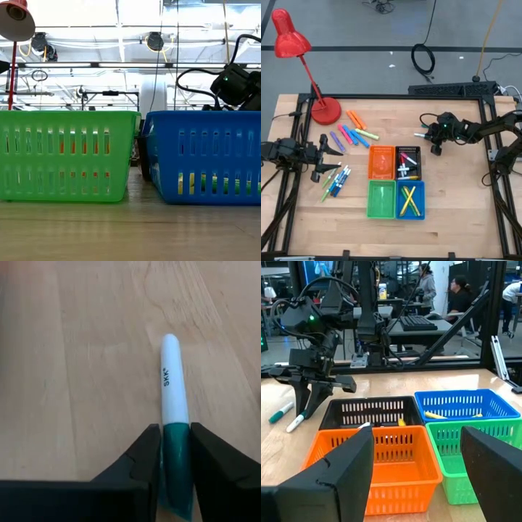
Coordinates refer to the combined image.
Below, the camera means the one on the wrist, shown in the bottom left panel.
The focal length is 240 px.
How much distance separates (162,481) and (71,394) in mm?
59

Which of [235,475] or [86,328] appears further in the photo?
[86,328]

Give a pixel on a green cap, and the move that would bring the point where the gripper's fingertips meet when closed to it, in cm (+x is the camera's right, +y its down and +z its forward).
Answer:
[177,451], offset (0.0, 0.5, -1.4)

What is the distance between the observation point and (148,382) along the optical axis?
120 millimetres

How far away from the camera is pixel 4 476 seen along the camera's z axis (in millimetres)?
103

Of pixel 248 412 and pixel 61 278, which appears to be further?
pixel 61 278

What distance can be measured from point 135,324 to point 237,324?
0.059 metres

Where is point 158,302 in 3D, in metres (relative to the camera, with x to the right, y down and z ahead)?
(0.017, -0.053, 0.139)

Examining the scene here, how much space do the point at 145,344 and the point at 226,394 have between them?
0.050 metres

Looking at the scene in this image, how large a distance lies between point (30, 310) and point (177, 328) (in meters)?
0.083

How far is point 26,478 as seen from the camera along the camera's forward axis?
103 millimetres

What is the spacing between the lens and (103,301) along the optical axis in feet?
0.455

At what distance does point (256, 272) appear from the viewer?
0.149 m

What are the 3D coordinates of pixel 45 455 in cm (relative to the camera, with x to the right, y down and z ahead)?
(-3.7, 2.8, 10.6)

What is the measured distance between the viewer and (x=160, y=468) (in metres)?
0.094

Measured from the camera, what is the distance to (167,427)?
102 mm

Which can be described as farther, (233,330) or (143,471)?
(233,330)

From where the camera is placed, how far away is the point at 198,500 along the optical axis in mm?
87
